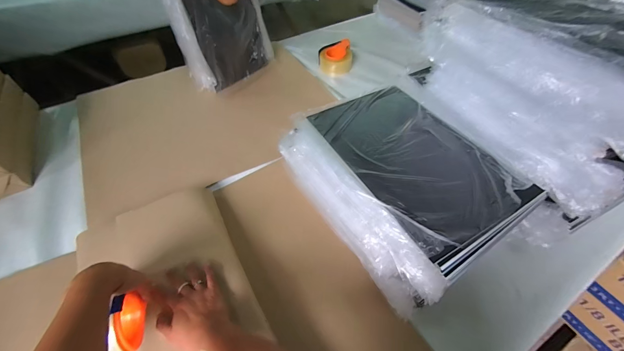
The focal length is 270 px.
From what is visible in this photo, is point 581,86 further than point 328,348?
No

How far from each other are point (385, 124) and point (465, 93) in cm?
17.3

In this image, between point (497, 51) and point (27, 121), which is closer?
point (497, 51)

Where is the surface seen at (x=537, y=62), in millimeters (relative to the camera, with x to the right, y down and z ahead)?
(342, -171, 412)

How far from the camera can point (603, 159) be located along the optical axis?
40.8 cm

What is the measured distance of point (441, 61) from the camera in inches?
23.01

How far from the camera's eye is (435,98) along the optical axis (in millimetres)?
620

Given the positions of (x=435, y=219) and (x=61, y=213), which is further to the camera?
(x=61, y=213)

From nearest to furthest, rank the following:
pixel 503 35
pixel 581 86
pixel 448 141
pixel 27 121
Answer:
pixel 581 86 → pixel 503 35 → pixel 448 141 → pixel 27 121

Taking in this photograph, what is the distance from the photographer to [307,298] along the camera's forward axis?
0.541m

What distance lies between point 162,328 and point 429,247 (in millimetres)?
426

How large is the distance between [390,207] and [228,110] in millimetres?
704

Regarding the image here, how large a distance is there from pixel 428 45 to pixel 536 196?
0.372m

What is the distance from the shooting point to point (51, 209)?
2.168 feet

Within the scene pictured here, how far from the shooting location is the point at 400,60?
4.207ft

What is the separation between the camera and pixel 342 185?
0.488 meters

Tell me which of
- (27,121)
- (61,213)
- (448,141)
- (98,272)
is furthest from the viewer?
(27,121)

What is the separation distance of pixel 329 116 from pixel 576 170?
432mm

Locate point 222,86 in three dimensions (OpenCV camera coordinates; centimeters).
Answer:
(-30.5, -30.3, 92.1)

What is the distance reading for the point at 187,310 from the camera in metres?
0.434

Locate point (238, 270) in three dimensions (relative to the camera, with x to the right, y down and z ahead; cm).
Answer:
(-14.0, 17.9, 51.3)

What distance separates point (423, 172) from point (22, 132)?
3.594 feet

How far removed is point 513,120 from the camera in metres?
0.485
